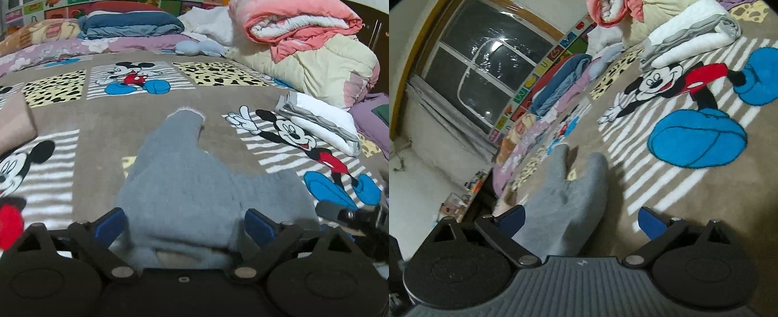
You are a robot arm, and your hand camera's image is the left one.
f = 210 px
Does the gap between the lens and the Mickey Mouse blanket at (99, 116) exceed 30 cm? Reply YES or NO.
YES
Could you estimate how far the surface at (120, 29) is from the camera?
I'd estimate 89.6 cm.
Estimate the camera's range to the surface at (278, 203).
I'd say 22.8 cm.
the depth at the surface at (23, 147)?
Close to 30.0 cm.
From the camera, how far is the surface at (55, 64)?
75.3 cm.
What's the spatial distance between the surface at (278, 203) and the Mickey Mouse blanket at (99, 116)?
~37.5 cm
